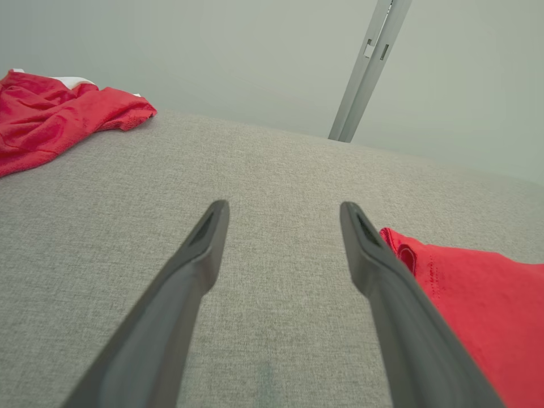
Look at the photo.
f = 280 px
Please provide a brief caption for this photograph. Red cloth items before a robotic gripper
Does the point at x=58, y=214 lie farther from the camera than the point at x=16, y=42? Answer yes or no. No.
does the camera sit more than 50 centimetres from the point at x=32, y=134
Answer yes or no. No.
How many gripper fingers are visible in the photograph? Two gripper fingers are visible.
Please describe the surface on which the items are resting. A grey, fabric-textured surface
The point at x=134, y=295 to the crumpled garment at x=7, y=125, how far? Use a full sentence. A straight line from the point at x=134, y=295 to the crumpled garment at x=7, y=125 would be 18.8 centimetres long.
